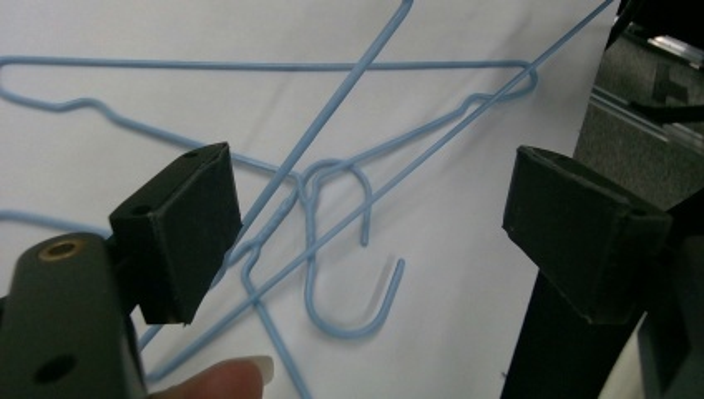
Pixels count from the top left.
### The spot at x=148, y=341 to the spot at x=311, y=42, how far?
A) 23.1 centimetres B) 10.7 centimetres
A) 23.1 centimetres

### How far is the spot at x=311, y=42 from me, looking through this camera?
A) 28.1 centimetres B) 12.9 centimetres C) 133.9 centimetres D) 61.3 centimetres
A) 28.1 centimetres

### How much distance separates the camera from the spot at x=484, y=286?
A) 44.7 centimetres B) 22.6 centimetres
B) 22.6 centimetres

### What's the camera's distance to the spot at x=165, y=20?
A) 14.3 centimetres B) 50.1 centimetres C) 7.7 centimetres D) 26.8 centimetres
D) 26.8 centimetres

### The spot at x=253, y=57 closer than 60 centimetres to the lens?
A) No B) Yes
B) Yes

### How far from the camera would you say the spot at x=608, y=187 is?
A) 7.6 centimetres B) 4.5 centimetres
A) 7.6 centimetres

